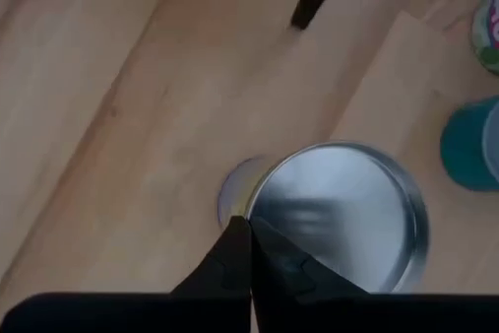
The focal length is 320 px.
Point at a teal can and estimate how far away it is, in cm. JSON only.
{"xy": [489, 133], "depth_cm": 18.8}
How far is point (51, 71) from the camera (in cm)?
19.8
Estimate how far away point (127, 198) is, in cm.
20.1
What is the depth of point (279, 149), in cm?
20.8
